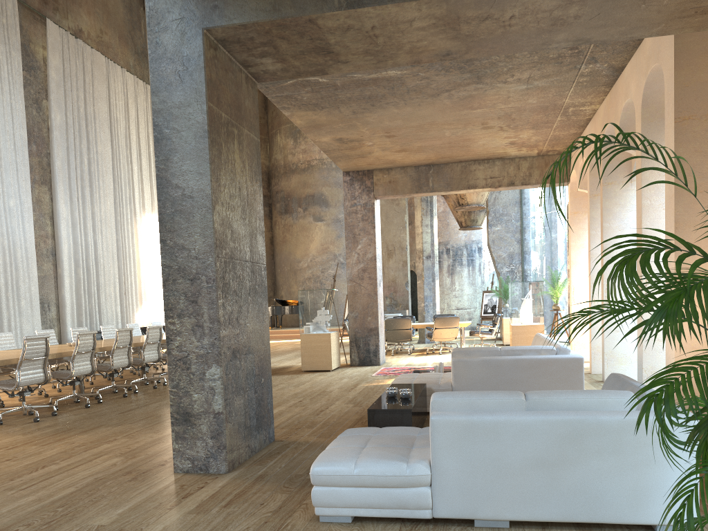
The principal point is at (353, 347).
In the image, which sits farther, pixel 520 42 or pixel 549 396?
pixel 520 42

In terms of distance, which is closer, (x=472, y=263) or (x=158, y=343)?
(x=158, y=343)

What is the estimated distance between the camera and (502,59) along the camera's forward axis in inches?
261

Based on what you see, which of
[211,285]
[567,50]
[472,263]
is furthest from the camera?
[472,263]

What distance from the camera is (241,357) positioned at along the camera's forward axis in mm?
4939

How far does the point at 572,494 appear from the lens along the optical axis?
320cm

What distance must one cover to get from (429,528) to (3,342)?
8.31 metres

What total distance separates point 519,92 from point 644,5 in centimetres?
359

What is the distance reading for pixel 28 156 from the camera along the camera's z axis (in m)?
14.4

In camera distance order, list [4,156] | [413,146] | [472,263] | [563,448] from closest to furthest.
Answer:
[563,448] → [413,146] → [4,156] → [472,263]

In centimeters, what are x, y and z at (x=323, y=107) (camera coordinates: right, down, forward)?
(-41, -317, 803)

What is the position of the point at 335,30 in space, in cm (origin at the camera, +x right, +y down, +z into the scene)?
(-14, -234, 448)

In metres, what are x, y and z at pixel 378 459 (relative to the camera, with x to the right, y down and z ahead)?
(0.14, 0.63, 3.44)

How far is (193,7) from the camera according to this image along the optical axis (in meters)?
4.37

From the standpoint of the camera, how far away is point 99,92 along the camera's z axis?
17277 millimetres

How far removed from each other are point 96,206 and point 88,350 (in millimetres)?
10175

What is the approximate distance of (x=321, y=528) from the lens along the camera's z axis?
3.39m

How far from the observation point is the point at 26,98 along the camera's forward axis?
14.6 meters

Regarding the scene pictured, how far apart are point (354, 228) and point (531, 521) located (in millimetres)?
9315

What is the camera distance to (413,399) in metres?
5.47

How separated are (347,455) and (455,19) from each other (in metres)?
3.20

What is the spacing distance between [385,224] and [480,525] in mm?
16231

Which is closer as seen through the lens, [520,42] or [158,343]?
[520,42]
